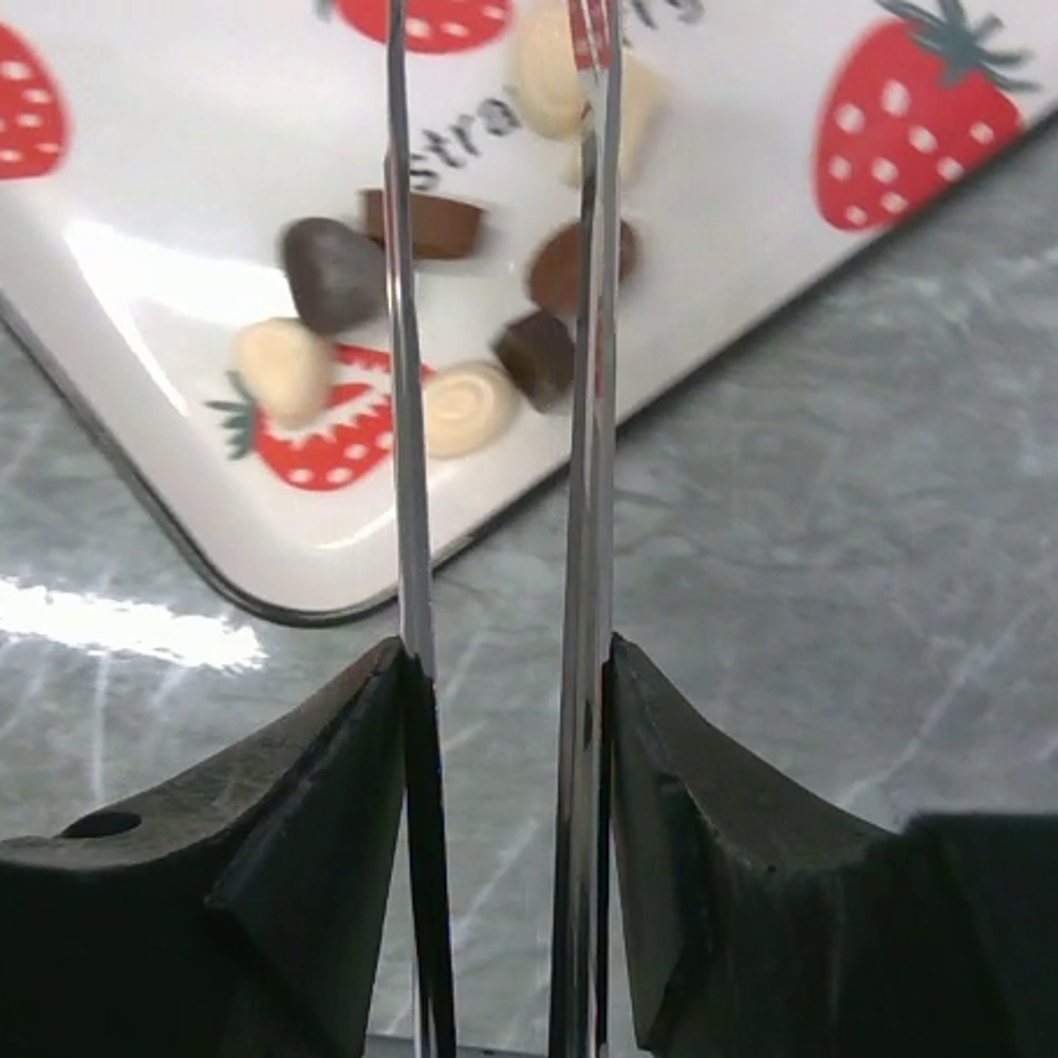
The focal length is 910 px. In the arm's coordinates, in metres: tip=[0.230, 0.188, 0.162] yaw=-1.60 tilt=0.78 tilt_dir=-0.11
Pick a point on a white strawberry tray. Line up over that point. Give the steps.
White strawberry tray: at (130, 163)
Spot straight below the gripper: (490, 559)
Error right in the image ≈ -0.108 m
Error up in the image ≈ 0.122 m
Image right, in the arm's axes = (cos(yaw), sin(yaw)) = (cos(-1.60), sin(-1.60)) = (-0.029, -1.000)
Image up, in the arm's axes = (-sin(yaw), cos(yaw)) = (1.000, -0.029)
Move = error right × image right + error up × image up = -0.108 × (-0.029, -1.000) + 0.122 × (1.000, -0.029) = (0.125, 0.104) m
Target = tip + move = (0.230, 0.188) + (0.125, 0.104) = (0.355, 0.292) m
Length of the move = √(0.125² + 0.104²) = 0.163 m
Lined up already (within 0.02 m)? 0.163 ≥ 0.02, so no
